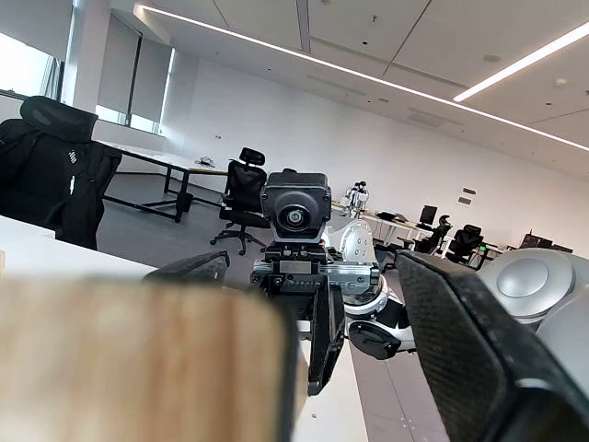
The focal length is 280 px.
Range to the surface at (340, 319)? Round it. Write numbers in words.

Six inches

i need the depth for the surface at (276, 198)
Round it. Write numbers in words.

Seven inches

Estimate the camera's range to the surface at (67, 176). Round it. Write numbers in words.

Forty-five inches

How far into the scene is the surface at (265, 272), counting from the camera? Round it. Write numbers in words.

Seven inches

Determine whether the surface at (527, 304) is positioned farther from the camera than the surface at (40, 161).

Nope

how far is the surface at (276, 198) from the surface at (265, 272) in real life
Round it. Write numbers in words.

Two inches

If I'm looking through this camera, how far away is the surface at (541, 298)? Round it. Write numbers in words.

Nine inches

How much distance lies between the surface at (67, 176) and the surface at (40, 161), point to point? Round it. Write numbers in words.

Five inches

